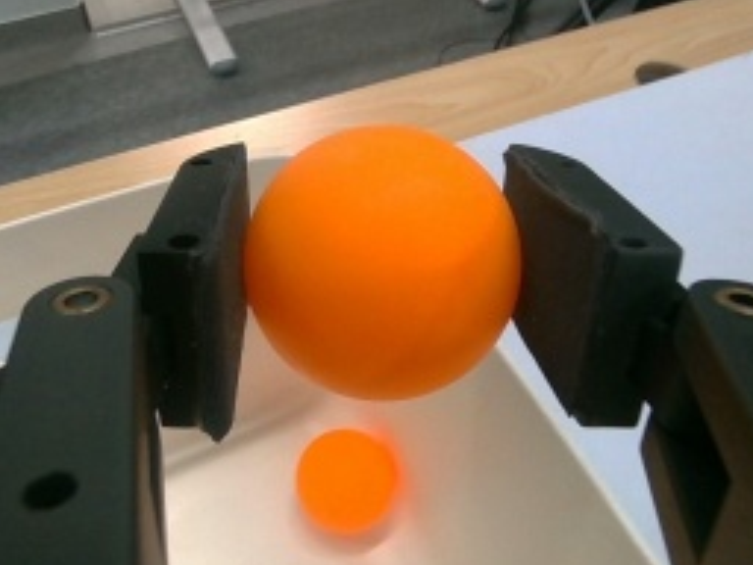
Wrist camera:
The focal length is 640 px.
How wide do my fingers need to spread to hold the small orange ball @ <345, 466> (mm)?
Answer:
40
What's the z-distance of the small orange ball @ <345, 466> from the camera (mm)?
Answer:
260
